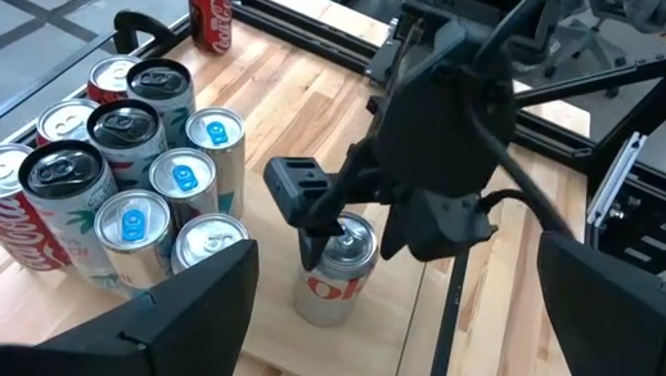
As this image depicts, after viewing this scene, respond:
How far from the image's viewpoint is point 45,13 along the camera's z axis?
2.048 m

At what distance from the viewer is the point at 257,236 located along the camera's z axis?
0.478 meters

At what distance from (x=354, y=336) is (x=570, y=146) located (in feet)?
1.802

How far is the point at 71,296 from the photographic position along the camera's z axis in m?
0.448

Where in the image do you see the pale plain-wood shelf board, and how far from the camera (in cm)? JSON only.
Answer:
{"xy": [318, 363], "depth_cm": 40.7}

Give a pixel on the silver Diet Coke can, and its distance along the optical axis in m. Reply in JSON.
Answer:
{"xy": [337, 272], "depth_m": 0.339}

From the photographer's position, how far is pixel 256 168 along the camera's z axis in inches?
23.20

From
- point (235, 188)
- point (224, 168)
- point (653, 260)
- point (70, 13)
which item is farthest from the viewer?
point (70, 13)

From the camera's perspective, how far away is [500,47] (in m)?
0.179

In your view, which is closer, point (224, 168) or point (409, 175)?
point (409, 175)

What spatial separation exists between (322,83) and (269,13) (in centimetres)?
20.4

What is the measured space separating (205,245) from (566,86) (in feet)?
1.957

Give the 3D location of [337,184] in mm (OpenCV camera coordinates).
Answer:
(3, -2, 278)

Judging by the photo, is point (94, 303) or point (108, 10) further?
point (108, 10)

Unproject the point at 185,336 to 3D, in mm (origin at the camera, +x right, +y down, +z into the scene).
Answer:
(-25, 25, 71)

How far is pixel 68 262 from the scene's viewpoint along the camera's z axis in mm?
411

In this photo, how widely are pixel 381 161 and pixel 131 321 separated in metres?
0.155

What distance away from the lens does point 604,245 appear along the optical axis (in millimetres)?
769

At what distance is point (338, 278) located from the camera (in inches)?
13.46
